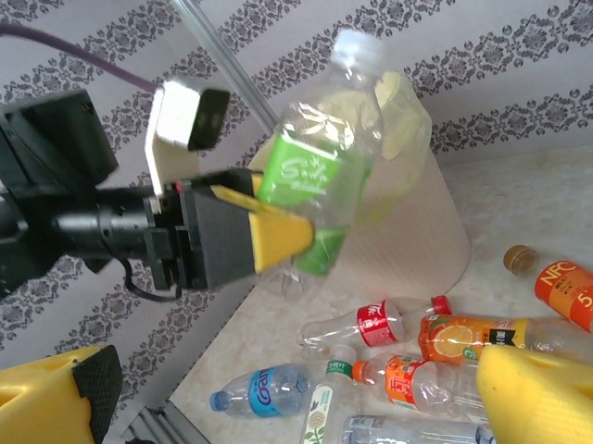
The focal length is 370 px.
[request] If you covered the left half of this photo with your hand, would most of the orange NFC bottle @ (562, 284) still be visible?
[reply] yes
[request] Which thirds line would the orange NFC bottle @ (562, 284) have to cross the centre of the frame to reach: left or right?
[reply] left
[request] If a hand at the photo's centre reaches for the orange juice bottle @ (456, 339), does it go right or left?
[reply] right
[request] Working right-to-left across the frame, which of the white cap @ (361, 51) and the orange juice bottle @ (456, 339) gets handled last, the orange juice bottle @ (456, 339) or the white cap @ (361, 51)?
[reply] the white cap
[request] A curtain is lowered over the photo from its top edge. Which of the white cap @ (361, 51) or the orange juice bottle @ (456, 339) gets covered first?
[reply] the white cap
